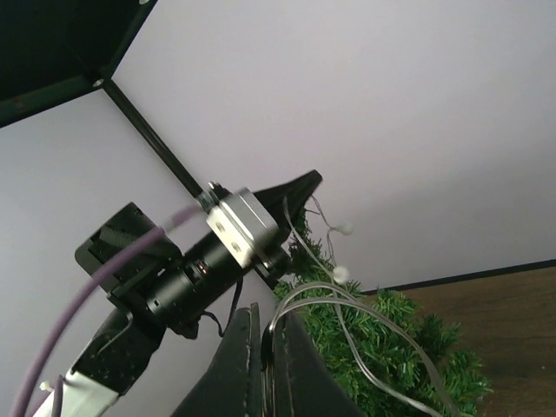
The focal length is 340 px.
Q1. What's the range from the camera to the spot at (x=69, y=231)?
A1. 33.0 inches

Q2. Give me the depth of the spot at (x=348, y=173).
A2. 32.5 inches

Q3. The spot at (x=155, y=148) is less than 17 inches from camera, true?
A3. no

Q4. the depth at the spot at (x=32, y=327)?
A4. 28.7 inches

Q5. Check: the spot at (x=260, y=259) nearer than 20 inches to camera?
A5. yes

Q6. How far away from the viewer does the spot at (x=464, y=228) sit?
A6. 30.3 inches

Q7. So is the spot at (x=445, y=136) further from the camera than 15 inches, would you say?
A7. yes

